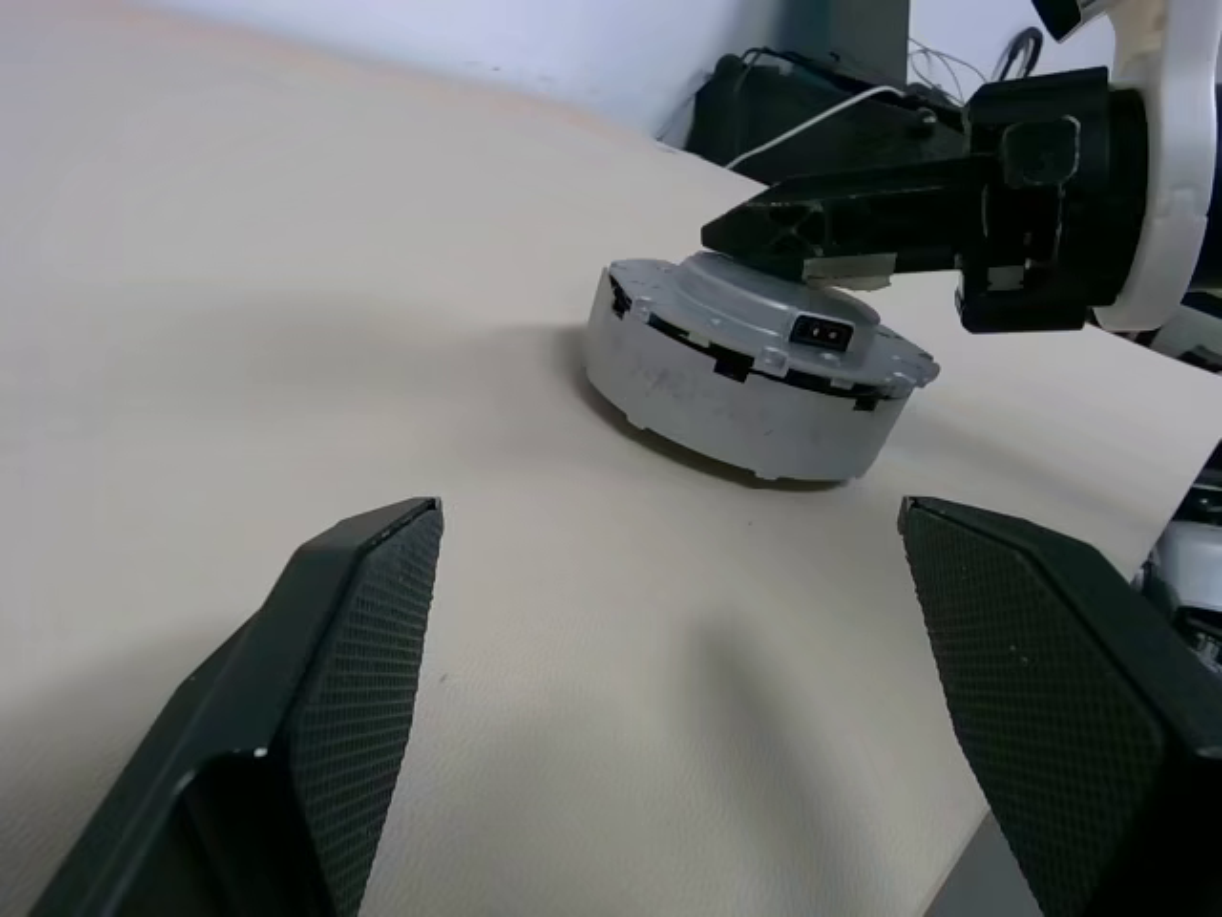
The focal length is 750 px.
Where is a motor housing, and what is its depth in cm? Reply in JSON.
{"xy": [737, 392], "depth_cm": 19.4}
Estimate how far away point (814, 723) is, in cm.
14.2
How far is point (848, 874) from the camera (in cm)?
11.6
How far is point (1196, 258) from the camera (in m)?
0.15
